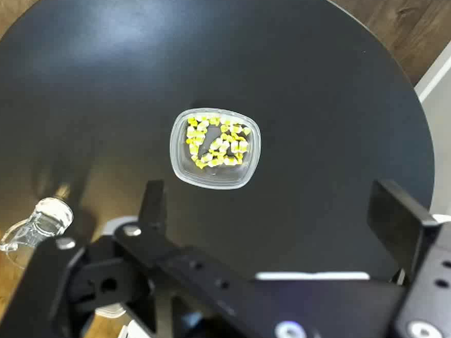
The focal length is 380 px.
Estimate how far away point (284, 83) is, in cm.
69.5
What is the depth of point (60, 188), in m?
0.886
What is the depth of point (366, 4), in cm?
120.7
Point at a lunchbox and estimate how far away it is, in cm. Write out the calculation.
Pixel: (214, 174)
Endpoints: (169, 144), (260, 153)
Size in the image = √((260 − 169)² + (153 − 144)²) = 91 px
Actual size ≈ 17.8 cm
Distance from the camera = focal length × actual size / size in the image = 380 × 17.8 / 91 = 74.3 cm
